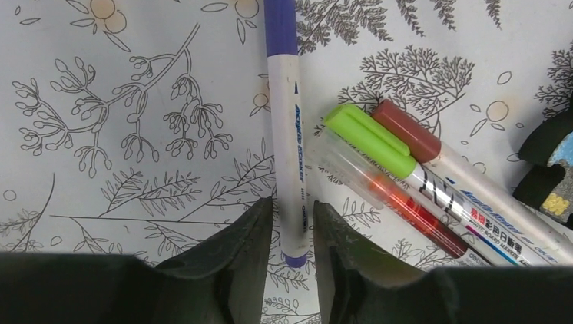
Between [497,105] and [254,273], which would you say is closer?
[254,273]

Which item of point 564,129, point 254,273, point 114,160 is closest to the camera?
point 254,273

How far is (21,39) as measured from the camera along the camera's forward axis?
0.146m

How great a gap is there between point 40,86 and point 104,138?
0.117ft

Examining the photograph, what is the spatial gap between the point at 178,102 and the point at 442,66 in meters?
0.113

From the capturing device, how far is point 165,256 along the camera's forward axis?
0.535ft

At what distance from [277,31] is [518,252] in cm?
13.7

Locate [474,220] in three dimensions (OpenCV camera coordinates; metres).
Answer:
(0.080, 0.025, 0.137)

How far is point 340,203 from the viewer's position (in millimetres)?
151

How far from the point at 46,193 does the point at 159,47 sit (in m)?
0.091

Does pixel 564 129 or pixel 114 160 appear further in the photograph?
pixel 114 160

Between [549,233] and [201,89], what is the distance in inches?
6.35

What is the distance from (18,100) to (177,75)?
0.075 m

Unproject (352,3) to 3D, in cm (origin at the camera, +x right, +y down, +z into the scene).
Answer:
(2.6, -6.4, 13.3)

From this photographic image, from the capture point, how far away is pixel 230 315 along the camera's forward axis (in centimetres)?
6.4

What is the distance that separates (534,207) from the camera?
0.434ft

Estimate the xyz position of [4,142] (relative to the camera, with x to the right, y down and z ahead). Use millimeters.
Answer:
(-132, -9, 156)

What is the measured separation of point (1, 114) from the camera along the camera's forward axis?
0.154m

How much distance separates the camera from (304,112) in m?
0.143

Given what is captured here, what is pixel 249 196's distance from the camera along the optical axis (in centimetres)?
15.3

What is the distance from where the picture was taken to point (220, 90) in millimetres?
144

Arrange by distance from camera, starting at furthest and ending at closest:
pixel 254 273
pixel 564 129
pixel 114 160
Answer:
pixel 114 160 → pixel 564 129 → pixel 254 273
